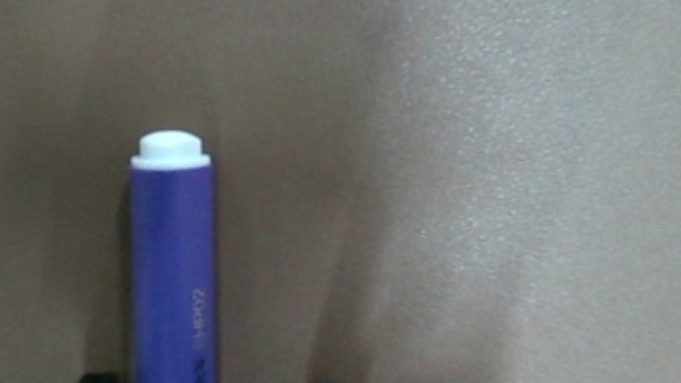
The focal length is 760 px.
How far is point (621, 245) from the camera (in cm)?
14.6
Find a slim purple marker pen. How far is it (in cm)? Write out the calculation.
Pixel: (172, 174)
Edges: (136, 362), (216, 360)
Apparent size = √((216 − 136)² + (362 − 360)²) = 80 px
Physical size ≈ 1.5 cm
Distance from the camera = focal length × physical size / apparent size = 760 × 1.5 / 80 = 14.2 cm
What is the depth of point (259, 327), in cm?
15.1
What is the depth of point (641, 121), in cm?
14.4
